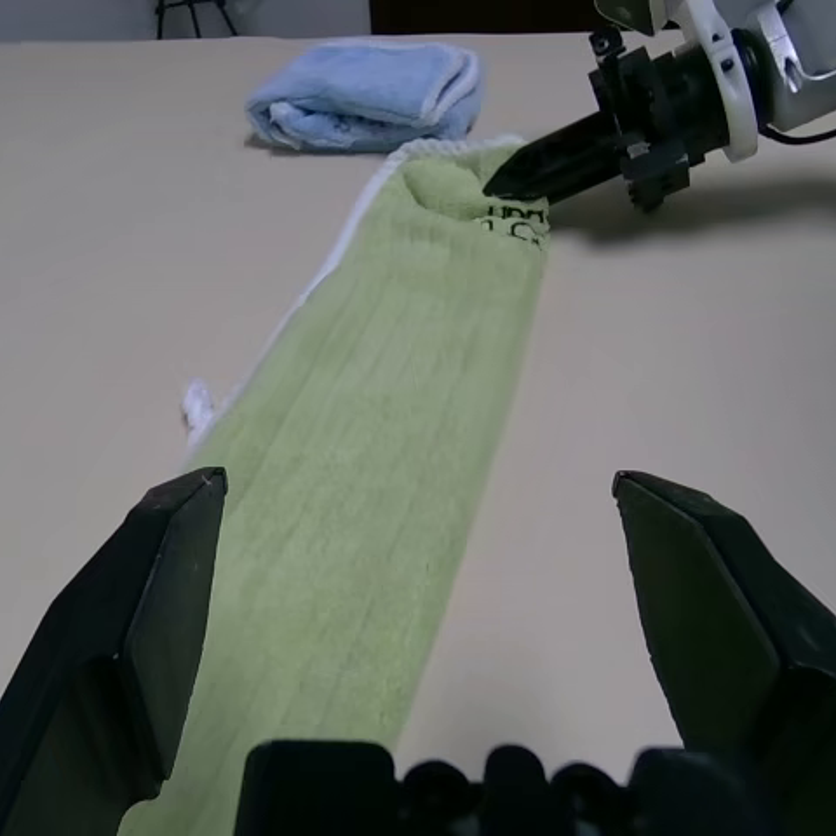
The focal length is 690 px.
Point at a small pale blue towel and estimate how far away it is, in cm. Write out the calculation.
Pixel: (352, 94)
Edges: (253, 95), (479, 95)
Apparent span = 479 - 253 = 226 px
Real span ≈ 16.5 cm
Distance from the camera = focal length · real span / apparent span = 690 · 16.5 / 226 = 50.4 cm
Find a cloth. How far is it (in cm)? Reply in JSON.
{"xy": [357, 443], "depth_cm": 27.8}
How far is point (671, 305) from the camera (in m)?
0.329
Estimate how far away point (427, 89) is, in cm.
46.5
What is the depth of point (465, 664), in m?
0.209
